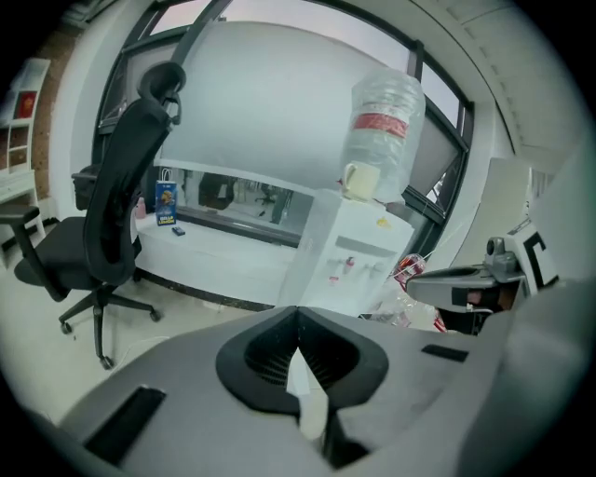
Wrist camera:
further back: the point at [358, 232] or the point at [188, 170]: The point at [188, 170]
depth at the point at [345, 153]: 16.2 in
camera range to the point at [236, 156]: 31.1 in
distance between the point at [320, 303] and the point at [262, 175]: 32.1 in
lens-to-point at [262, 175] distance: 33.9 in
the point at [320, 303]/the point at [266, 165] closer to camera: The point at [320, 303]
the point at [266, 165] to the point at [358, 232] straight line: 29.7 in
